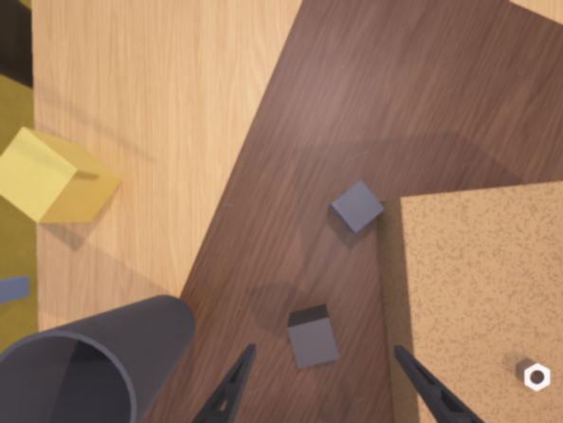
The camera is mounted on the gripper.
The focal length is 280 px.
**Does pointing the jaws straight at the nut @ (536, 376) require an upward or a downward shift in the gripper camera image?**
down

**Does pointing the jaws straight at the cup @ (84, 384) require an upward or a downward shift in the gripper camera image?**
down

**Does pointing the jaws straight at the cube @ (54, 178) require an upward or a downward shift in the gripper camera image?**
up

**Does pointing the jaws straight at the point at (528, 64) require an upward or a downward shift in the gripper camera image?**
up

